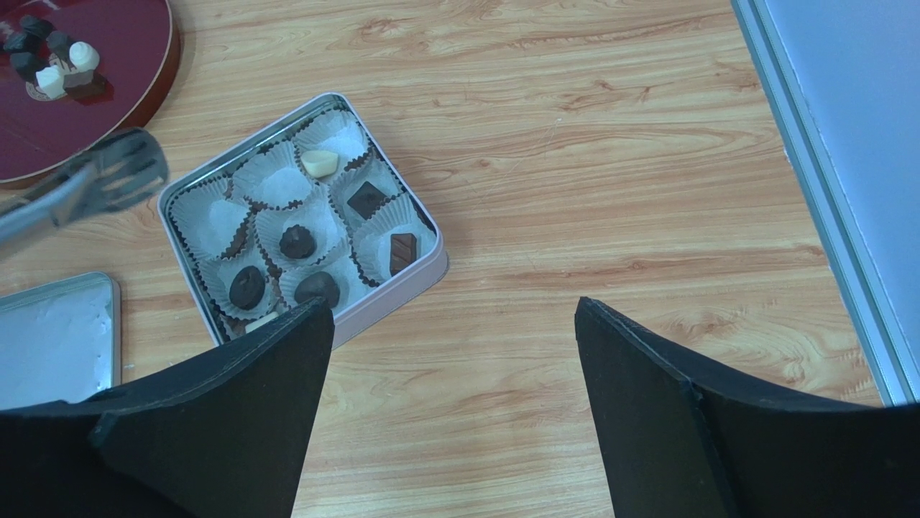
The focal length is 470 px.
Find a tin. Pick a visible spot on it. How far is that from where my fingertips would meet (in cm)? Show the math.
Where the fingertips would meet: at (452, 311), depth ≈ 14.9 cm
Tin: at (425, 270), depth ≈ 35.8 cm
Forward = object depth - fingertip depth = 35.8 - 14.9 = 20.9 cm
Right of the fingertips ≈ -2.1 cm
Down from the fingertips ≈ -0.7 cm
Straight-line distance = √(forward² + right² + down²) = √(20.9² + (-2.1)² + (-0.7)²) = 21.0 cm
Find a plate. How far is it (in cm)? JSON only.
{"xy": [130, 101], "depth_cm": 49.2}
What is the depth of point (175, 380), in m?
0.083
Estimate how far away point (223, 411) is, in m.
0.081
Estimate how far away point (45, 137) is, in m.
0.487
